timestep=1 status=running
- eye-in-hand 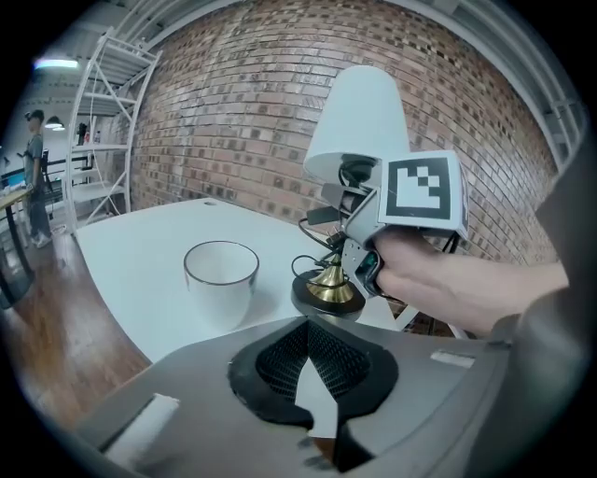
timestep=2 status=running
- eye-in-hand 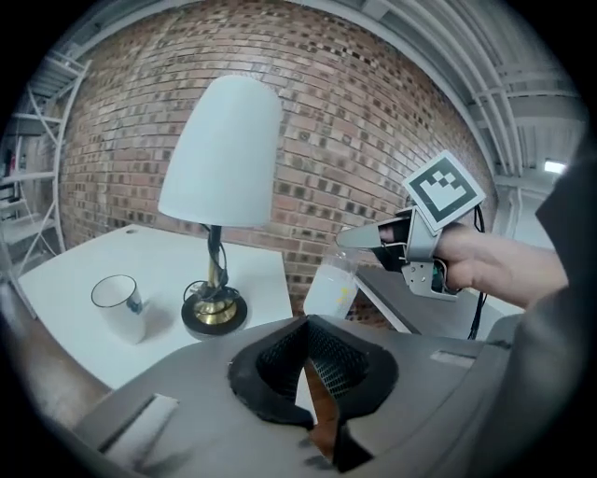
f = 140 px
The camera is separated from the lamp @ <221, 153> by 0.113m.
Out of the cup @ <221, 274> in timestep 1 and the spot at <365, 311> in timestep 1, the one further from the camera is the spot at <365, 311> in timestep 1.
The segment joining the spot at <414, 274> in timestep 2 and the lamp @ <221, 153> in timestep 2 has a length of 0.243m.
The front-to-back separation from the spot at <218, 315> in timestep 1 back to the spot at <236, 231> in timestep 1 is 0.287m.
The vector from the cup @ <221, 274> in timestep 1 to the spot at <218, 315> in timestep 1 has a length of 0.057m.
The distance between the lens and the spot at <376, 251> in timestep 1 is 0.142m.
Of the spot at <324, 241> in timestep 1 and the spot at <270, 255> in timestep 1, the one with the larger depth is the spot at <324, 241> in timestep 1.
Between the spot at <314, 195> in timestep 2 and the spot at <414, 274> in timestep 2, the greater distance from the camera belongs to the spot at <314, 195> in timestep 2.
